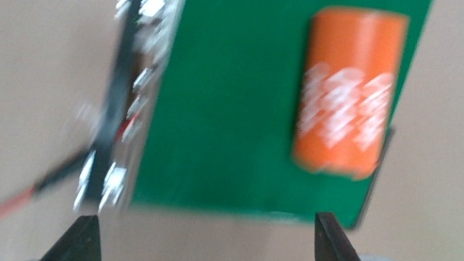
The TCP, moving up or down in the tool frame to center on the orange cylinder at pixel (x=347, y=93), needs to go 0.054 m up.
The approach depth from the fingertips to the orange cylinder at pixel (x=347, y=93) is about 0.035 m.
Relative to the gripper, the orange cylinder at pixel (x=347, y=93) is on the right.
